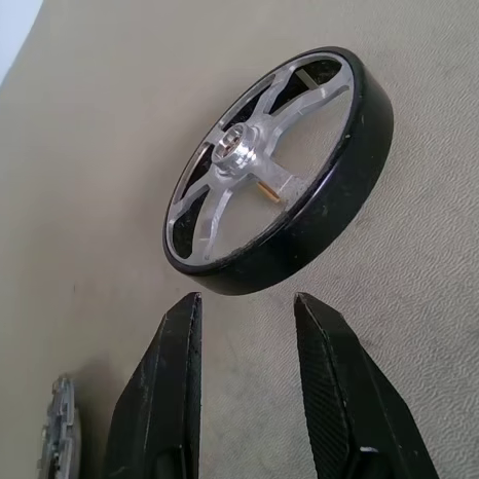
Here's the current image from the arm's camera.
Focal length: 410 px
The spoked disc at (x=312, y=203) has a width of 78 millimetres.
